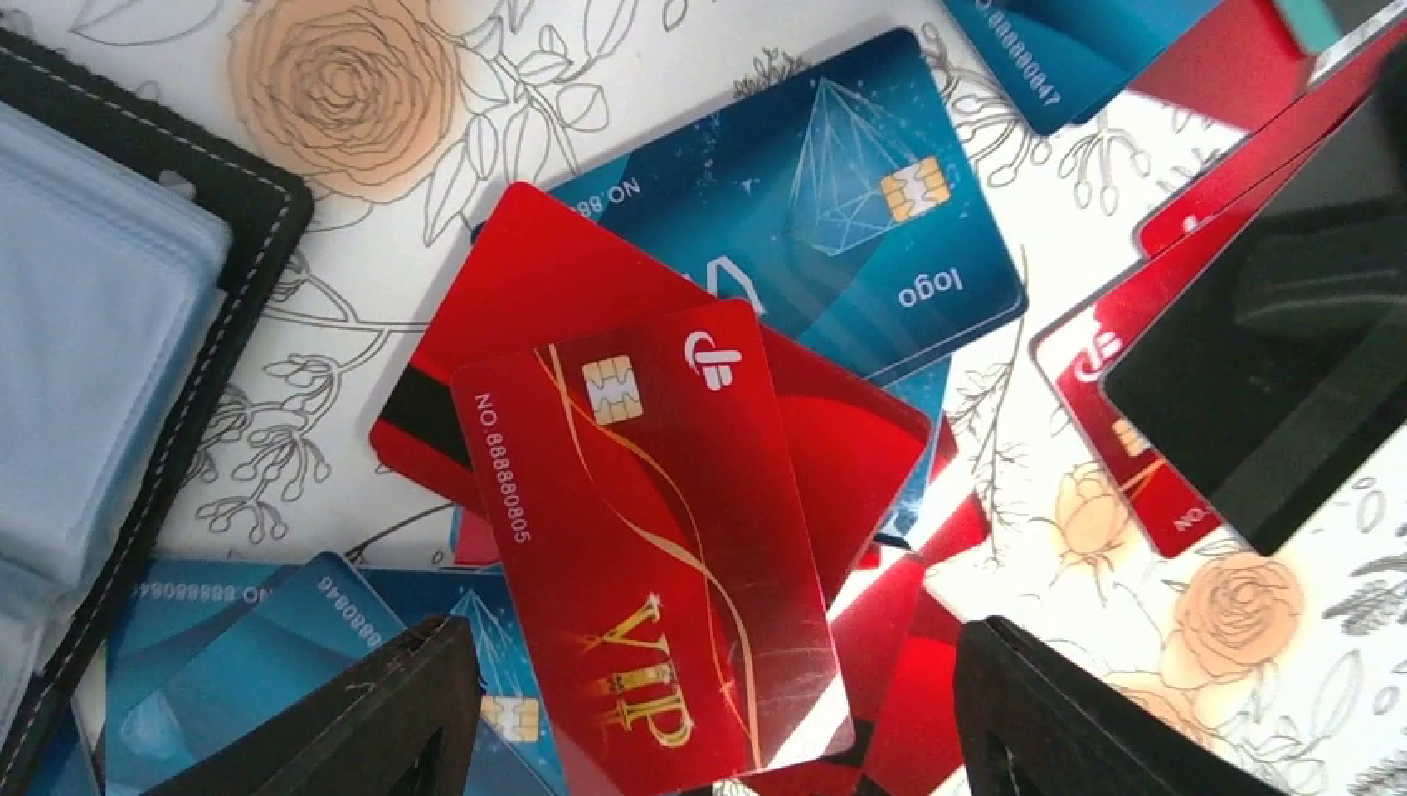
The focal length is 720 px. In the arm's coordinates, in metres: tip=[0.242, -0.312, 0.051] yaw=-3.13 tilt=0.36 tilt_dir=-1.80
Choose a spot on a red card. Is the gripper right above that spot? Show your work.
Red card: pixel (623, 422)
Where the gripper would land: (704, 572)
Error right in the image ≈ -0.014 m
Error up in the image ≈ 0.028 m
Image right, in the arm's axes = (cos(yaw), sin(yaw)) = (cos(-3.13), sin(-3.13)) = (-1.000, -0.012)
Image up, in the arm's axes = (-sin(yaw), cos(yaw)) = (0.012, -1.000)
Move = error right × image right + error up × image up = -0.014 × (-1.000, -0.012) + 0.028 × (0.012, -1.000) = (0.014, -0.028) m
Goal = tip + move = (0.242, -0.312) + (0.014, -0.028) = (0.256, -0.340) m
Length of the move = √(0.014² + (-0.028)²) = 0.031 m
Lined up (within 0.02 m)? 0.031 ≥ 0.02, so no
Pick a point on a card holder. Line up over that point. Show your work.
Card holder: pixel (251, 194)
Where the gripper would land: (704, 572)
Error right in the image ≈ -0.076 m
Error up in the image ≈ 0.068 m
Image right, in the arm's axes = (cos(yaw), sin(yaw)) = (cos(-3.13), sin(-3.13)) = (-1.000, -0.012)
Image up, in the arm's axes = (-sin(yaw), cos(yaw)) = (0.012, -1.000)
Move = error right × image right + error up × image up = -0.076 × (-1.000, -0.012) + 0.068 × (0.012, -1.000) = (0.077, -0.067) m
Goal = tip + move = (0.242, -0.312) + (0.077, -0.067) = (0.319, -0.379) m
Length of the move = √(0.077² + (-0.067)²) = 0.102 m
Lined up already (within 0.02 m)? 0.102 ≥ 0.02, so no
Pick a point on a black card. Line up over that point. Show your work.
Black card: pixel (1258, 382)
Where the gripper would land: (704, 572)
Error right in the image ≈ 0.111 m
Error up in the image ≈ 0.031 m
Image right, in the arm's axes = (cos(yaw), sin(yaw)) = (cos(-3.13), sin(-3.13)) = (-1.000, -0.012)
Image up, in the arm's axes = (-sin(yaw), cos(yaw)) = (0.012, -1.000)
Move = error right × image right + error up × image up = 0.111 × (-1.000, -0.012) + 0.031 × (0.012, -1.000) = (-0.111, -0.032) m
Goal = tip + move = (0.242, -0.312) + (-0.111, -0.032) = (0.131, -0.344) m
Length of the move = √((-0.111)² + (-0.032)²) = 0.116 m
Lined up already (within 0.02 m)? 0.116 ≥ 0.02, so no
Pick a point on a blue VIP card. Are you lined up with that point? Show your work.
Blue VIP card: pixel (808, 203)
Where the gripper would land: (704, 572)
Error right in the image ≈ 0.020 m
Error up in the image ≈ 0.065 m
Image right, in the arm's axes = (cos(yaw), sin(yaw)) = (cos(-3.13), sin(-3.13)) = (-1.000, -0.012)
Image up, in the arm's axes = (-sin(yaw), cos(yaw)) = (0.012, -1.000)
Move = error right × image right + error up × image up = 0.020 × (-1.000, -0.012) + 0.065 × (0.012, -1.000) = (-0.019, -0.065) m
Goal = tip + move = (0.242, -0.312) + (-0.019, -0.065) = (0.223, -0.377) m
Length of the move = √((-0.019)² + (-0.065)²) = 0.068 m
Lined up (within 0.02 m)? 0.068 ≥ 0.02, so no
